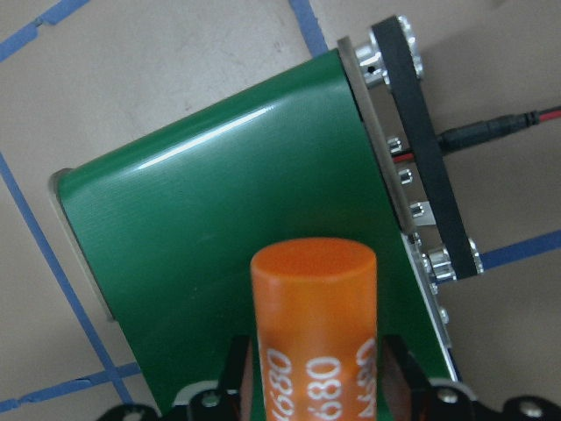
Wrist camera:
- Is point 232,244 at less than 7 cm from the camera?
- No
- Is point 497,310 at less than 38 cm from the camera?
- Yes
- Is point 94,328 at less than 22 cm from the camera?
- No
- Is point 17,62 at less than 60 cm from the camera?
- Yes
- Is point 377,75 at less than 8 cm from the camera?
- No
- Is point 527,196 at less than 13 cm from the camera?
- No
